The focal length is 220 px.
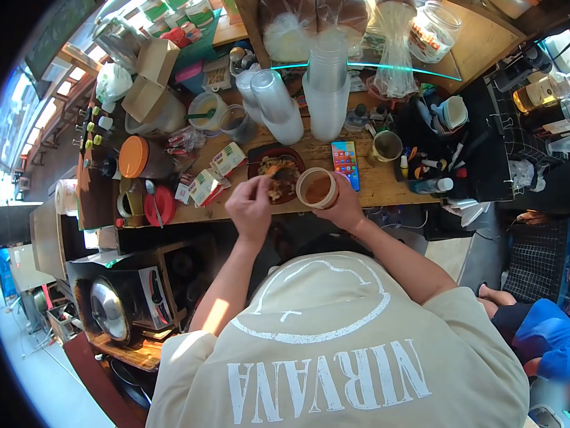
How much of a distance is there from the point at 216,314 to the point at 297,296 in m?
0.172

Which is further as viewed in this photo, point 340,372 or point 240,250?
point 240,250

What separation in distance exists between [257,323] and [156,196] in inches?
24.17

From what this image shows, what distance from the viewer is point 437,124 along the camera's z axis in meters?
0.416

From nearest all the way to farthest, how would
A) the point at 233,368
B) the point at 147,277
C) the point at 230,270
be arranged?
the point at 233,368 → the point at 230,270 → the point at 147,277

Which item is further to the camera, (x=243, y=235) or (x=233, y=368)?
(x=243, y=235)

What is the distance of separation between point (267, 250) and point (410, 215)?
3.060 ft

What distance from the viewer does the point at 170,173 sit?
687mm

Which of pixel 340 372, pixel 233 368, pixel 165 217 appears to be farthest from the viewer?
pixel 165 217

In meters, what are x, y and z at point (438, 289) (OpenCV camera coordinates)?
(0.275, 0.137, 0.309)

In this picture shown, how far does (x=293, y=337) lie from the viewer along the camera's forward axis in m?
0.218

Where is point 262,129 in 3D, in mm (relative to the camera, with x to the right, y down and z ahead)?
(-75, -260, 644)

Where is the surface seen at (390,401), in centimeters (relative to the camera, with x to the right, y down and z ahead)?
(8.7, 16.9, 12.4)

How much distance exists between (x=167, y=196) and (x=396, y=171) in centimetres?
73.6

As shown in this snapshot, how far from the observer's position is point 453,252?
127.5cm

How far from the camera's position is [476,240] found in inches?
47.85

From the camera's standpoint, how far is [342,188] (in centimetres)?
48.6

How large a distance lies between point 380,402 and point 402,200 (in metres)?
0.571

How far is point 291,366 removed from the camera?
18.6 centimetres

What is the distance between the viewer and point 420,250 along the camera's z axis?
1346 mm

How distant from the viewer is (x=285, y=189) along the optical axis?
622 millimetres

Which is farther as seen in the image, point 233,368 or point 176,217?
point 176,217

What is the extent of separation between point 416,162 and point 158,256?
1.057 meters
